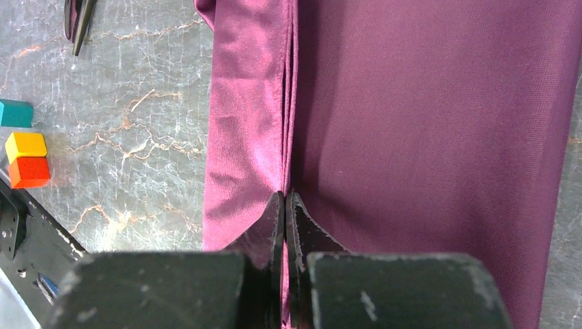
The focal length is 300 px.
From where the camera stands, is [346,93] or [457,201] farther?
[346,93]

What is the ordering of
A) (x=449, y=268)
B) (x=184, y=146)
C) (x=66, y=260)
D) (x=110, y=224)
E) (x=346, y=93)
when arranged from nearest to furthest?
(x=449, y=268)
(x=346, y=93)
(x=184, y=146)
(x=110, y=224)
(x=66, y=260)

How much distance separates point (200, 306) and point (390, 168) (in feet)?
0.388

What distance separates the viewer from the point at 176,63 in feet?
0.701

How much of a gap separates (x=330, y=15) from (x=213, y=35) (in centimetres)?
8.6

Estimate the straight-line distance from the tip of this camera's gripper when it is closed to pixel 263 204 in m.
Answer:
0.018

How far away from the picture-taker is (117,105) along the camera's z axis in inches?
9.94

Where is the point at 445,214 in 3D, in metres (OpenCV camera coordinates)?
(0.066, 0.021, 0.124)

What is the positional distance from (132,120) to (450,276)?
0.260 meters

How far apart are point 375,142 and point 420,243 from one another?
0.049 meters

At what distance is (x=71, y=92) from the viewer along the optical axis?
11.48 inches

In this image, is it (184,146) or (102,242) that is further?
(102,242)

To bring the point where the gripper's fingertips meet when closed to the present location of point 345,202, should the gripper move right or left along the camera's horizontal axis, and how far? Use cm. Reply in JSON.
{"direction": "right", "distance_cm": 2.9}

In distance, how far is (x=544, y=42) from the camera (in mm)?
106

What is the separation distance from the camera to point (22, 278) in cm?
34.7

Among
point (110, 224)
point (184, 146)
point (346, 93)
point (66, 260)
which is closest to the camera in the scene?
point (346, 93)

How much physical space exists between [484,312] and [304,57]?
0.142 meters

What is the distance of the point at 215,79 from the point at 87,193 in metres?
0.197

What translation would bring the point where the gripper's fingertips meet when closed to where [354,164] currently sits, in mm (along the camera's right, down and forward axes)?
(33, -17, -7)

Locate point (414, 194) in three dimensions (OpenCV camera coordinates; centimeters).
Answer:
(5.5, 1.3, 13.0)

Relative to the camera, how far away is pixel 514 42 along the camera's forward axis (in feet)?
0.363

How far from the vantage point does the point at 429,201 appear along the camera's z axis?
0.127 metres

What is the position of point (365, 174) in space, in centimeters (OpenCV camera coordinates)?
(3.6, 0.4, 14.0)

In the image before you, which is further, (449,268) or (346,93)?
(346,93)

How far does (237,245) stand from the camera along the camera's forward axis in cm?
8.4

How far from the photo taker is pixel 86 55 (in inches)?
10.84

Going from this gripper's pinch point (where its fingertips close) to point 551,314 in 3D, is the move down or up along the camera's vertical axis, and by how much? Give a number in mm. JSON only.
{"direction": "down", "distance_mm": 40}
